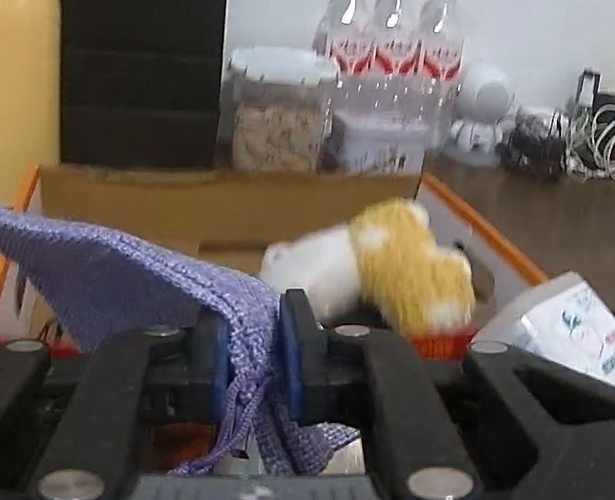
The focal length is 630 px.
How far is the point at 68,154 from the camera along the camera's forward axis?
2.107ft

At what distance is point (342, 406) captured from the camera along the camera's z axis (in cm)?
10.2

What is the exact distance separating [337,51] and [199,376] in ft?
2.230

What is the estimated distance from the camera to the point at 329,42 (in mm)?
730

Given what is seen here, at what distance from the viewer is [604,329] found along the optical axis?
0.240 m

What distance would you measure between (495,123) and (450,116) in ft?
0.208

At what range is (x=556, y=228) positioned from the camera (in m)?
0.651

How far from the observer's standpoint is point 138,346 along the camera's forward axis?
0.099 m

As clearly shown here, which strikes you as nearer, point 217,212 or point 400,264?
point 400,264

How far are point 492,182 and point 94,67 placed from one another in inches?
19.28

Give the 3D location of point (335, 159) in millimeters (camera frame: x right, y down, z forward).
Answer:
(32, -104, 723)

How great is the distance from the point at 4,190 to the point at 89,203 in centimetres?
10.7

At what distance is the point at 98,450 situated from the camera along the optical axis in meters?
0.069

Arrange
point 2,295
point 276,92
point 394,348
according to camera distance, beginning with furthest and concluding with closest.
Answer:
point 276,92, point 2,295, point 394,348

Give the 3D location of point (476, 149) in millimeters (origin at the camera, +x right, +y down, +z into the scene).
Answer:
(230, -132, 828)

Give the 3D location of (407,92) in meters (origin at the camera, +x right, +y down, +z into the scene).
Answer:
(0.126, -0.194, 0.764)

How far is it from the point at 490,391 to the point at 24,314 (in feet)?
1.124

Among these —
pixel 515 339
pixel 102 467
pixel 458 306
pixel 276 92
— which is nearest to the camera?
pixel 102 467

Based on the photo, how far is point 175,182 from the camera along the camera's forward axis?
0.478m

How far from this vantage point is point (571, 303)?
9.60 inches

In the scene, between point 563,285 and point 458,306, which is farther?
point 458,306

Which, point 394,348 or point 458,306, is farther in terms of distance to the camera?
point 458,306

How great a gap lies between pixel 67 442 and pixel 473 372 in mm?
60
